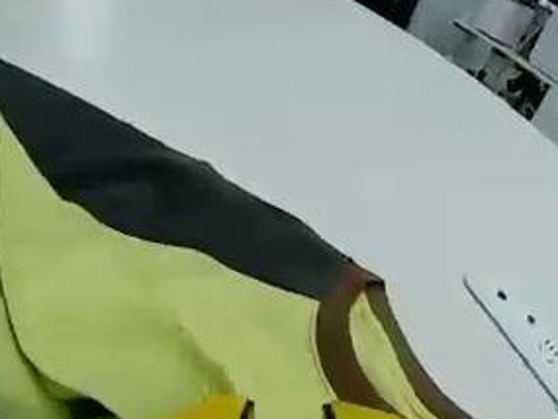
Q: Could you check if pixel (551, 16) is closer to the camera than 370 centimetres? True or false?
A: True
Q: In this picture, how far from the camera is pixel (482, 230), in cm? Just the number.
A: 35.0
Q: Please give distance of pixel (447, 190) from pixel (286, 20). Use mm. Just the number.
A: 444
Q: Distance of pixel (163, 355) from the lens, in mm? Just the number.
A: 159
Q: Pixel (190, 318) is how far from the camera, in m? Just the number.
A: 0.191
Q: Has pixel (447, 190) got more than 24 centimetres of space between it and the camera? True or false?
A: True
